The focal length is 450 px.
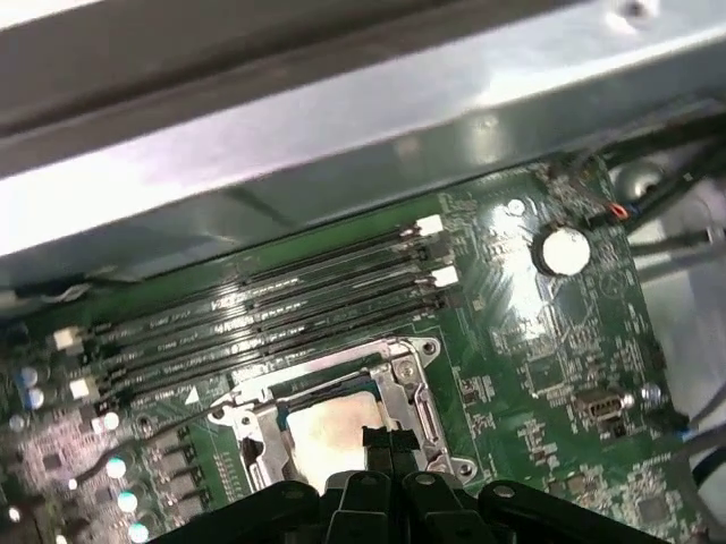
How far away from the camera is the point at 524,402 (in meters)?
0.20

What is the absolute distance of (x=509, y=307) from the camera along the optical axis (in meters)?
0.19

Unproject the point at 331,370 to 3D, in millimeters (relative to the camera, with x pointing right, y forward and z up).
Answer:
(-13, 192, -39)

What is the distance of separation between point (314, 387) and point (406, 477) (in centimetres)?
7.7

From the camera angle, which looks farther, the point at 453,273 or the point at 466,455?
the point at 466,455

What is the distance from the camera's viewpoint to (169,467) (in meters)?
0.19

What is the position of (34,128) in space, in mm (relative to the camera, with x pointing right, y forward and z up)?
(-31, 41, 14)

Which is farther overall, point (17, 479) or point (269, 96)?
point (17, 479)

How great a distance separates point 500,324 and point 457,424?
0.05 meters

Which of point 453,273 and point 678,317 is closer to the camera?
point 453,273

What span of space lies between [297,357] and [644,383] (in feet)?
0.50

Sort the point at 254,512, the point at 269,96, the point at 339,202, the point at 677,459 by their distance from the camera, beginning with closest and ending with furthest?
1. the point at 269,96
2. the point at 254,512
3. the point at 339,202
4. the point at 677,459

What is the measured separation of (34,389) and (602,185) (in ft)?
0.84

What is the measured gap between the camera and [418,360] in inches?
7.46

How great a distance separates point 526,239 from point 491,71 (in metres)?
0.16

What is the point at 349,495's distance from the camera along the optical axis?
10.6cm

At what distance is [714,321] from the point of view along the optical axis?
21.0 centimetres

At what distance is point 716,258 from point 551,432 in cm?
11.4

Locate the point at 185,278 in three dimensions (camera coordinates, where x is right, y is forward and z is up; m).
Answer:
(-0.075, 0.190, 0.000)

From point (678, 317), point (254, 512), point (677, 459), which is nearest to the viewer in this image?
point (254, 512)

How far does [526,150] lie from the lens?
172 millimetres

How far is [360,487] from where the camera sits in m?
0.11

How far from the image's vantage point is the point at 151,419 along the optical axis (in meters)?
0.19
